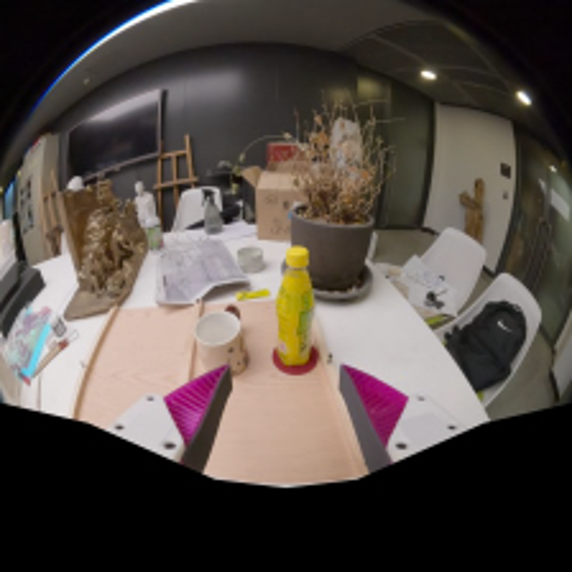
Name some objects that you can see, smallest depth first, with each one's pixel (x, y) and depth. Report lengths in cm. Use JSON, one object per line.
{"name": "wooden board", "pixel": [277, 427], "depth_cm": 30.7}
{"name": "yellow bottle", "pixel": [294, 302], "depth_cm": 32.8}
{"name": "red round coaster", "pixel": [300, 368], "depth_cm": 40.5}
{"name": "white mug", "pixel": [218, 335], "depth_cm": 41.4}
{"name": "cardboard box", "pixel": [277, 192], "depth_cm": 79.2}
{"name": "spray bottle", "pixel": [213, 223], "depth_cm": 93.7}
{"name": "white chair", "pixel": [455, 256], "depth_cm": 105.3}
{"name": "white chair", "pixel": [190, 210], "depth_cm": 168.2}
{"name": "wooden easel", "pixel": [192, 180], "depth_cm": 202.6}

